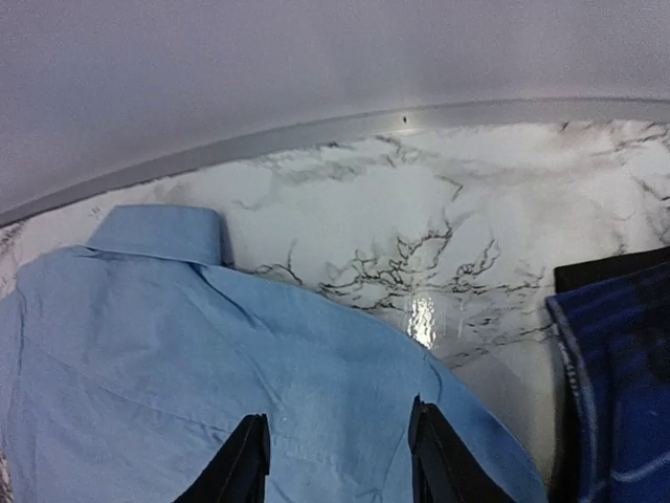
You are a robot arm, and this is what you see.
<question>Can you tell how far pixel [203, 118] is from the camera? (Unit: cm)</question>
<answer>24.6 centimetres</answer>
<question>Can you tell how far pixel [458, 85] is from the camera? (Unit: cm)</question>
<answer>20.3 centimetres</answer>
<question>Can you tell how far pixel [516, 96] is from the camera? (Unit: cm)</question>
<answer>19.7 centimetres</answer>
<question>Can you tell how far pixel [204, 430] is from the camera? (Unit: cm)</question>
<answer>18.6 centimetres</answer>
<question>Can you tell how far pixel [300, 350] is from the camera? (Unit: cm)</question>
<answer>18.3 centimetres</answer>
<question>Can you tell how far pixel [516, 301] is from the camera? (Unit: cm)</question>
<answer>16.6 centimetres</answer>
